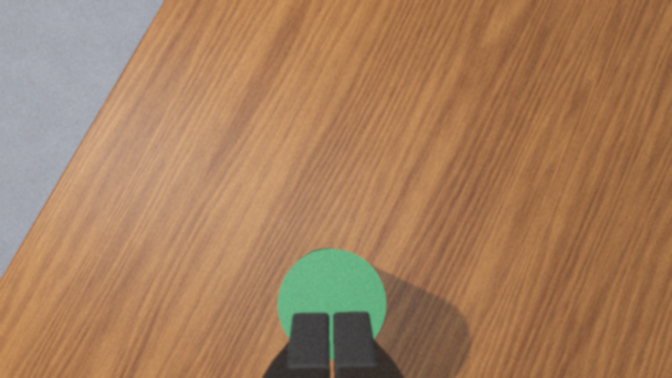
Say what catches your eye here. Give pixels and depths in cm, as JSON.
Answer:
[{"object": "cylinder", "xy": [331, 289], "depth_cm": 19.1}]

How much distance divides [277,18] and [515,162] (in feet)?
0.517

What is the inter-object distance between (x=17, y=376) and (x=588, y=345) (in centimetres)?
30.3

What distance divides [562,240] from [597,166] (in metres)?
0.048

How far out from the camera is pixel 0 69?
3.241 feet

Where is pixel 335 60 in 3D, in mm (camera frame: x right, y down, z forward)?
(0, -73, 285)

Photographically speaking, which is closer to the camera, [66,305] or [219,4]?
[66,305]

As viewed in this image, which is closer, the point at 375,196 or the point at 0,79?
the point at 375,196

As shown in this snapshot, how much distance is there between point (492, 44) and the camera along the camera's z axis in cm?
29.0

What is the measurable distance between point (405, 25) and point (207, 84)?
0.388ft

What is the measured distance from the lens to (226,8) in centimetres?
28.6

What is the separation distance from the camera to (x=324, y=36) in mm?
286

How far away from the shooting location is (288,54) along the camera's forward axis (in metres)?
0.284

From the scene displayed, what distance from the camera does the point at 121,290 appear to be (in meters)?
0.266

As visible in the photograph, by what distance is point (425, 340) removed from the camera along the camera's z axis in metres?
0.269

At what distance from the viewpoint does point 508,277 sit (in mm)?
275

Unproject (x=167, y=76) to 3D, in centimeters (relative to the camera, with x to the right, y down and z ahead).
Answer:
(-9.4, -6.3, 28.0)

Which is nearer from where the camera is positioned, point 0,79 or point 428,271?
point 428,271
